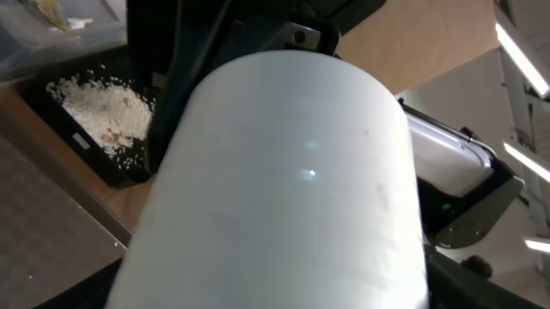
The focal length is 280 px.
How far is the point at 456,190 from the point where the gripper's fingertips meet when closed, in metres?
0.278

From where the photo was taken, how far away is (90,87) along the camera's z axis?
0.427 metres

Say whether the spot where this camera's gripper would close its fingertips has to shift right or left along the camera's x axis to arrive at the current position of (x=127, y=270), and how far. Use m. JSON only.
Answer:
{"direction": "left", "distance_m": 0.033}

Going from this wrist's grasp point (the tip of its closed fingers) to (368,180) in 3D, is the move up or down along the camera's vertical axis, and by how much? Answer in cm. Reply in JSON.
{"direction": "up", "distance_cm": 2.8}

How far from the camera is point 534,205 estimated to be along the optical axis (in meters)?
3.063

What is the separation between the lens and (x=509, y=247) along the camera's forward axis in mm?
3269

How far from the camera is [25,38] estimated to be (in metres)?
0.334

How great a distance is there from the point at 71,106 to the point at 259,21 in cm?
39.3

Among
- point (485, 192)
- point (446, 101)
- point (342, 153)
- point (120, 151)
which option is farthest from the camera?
point (446, 101)

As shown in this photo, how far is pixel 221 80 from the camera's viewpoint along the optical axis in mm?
74

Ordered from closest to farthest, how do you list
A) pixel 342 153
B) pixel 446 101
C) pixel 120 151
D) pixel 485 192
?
pixel 342 153, pixel 485 192, pixel 120 151, pixel 446 101

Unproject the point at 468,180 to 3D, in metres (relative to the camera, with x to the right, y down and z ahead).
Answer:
(0.199, 0.027, 0.287)

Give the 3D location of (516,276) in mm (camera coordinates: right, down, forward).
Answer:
(2919, 1488, 3374)

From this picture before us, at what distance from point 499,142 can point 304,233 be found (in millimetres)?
3917

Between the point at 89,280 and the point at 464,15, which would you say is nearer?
the point at 89,280

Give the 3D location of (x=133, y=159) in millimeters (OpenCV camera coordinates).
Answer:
(-227, 7, 441)

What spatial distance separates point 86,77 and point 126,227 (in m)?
0.240

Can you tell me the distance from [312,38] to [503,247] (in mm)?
4277

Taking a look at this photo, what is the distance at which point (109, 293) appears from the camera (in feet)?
0.215

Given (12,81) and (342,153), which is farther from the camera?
(12,81)

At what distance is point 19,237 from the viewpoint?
277mm

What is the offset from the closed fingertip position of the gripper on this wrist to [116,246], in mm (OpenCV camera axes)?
(-209, 87, 268)

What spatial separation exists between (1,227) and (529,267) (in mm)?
4661

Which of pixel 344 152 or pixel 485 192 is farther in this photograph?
pixel 485 192

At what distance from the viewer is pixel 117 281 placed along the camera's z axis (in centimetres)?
6.5

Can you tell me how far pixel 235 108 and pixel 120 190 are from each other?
412 mm

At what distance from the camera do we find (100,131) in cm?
41.0
